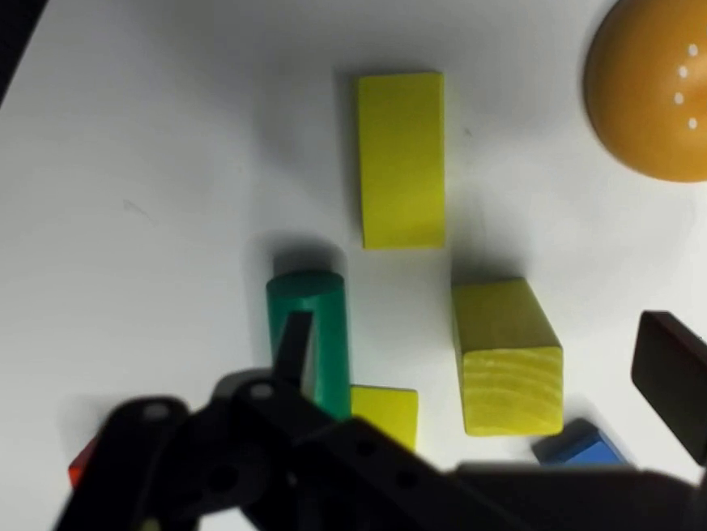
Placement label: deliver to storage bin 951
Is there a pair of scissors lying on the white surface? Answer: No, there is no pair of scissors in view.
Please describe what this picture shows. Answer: The picture shows a white surface viewed from above, holding several yellow blocks, a green cylinder, a partly visible blue block, a small red object and a rounded orange object with white dots, with black gripper parts in the foreground.
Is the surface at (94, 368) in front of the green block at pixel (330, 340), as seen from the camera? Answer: nope
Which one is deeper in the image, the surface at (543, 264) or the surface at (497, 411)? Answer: the surface at (543, 264)
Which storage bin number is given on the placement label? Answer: Storage bin 951.
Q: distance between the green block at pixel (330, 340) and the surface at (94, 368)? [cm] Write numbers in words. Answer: eleven centimetres
